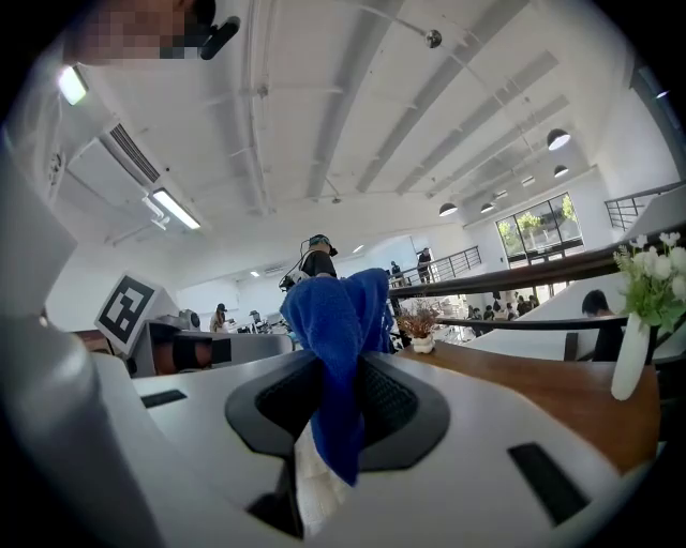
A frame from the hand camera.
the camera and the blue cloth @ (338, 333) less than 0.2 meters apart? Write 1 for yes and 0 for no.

1

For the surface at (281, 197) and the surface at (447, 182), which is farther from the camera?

surface at (447, 182)

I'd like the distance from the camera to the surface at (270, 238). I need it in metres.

3.68

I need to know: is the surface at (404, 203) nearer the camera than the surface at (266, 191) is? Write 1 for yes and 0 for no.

0

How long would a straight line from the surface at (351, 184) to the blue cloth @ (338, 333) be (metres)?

4.70

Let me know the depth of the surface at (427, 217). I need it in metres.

5.25

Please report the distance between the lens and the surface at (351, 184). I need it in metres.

4.11

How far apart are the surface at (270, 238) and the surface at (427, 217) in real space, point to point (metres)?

5.11

